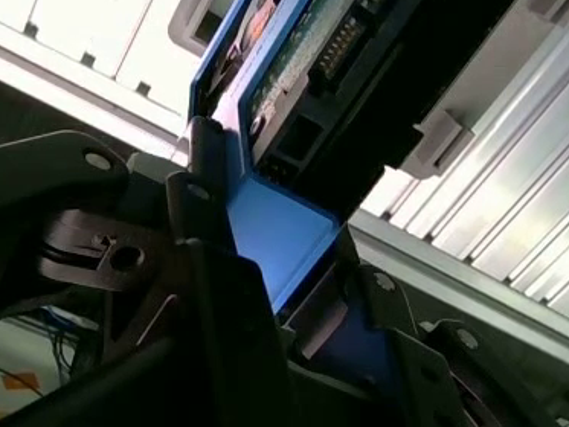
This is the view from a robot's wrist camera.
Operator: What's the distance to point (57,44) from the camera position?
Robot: 377mm.
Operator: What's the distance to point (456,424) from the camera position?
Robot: 92mm.
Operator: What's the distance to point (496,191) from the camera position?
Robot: 456mm.
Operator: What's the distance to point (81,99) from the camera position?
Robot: 395mm.
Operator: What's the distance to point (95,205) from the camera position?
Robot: 103mm.
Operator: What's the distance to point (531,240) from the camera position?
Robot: 480mm.
